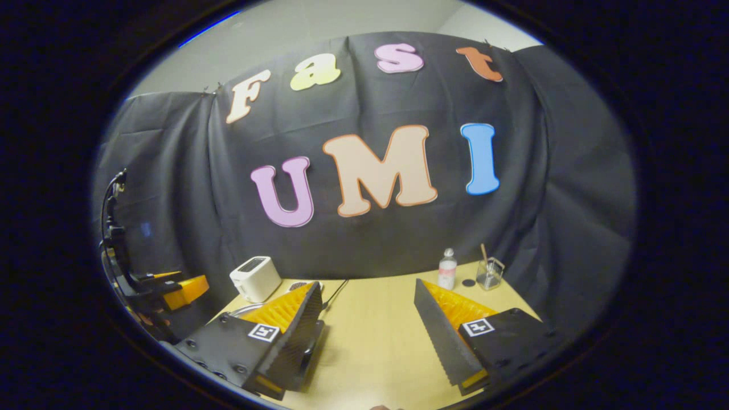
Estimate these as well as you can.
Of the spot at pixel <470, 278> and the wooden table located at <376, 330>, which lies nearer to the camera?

the wooden table located at <376, 330>

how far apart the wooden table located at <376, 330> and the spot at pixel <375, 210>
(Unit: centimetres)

46 cm

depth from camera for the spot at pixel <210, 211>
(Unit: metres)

0.69 m

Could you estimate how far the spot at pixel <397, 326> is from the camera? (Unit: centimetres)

44 cm

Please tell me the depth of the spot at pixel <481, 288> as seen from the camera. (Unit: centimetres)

50 cm

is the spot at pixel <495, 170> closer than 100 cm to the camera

yes

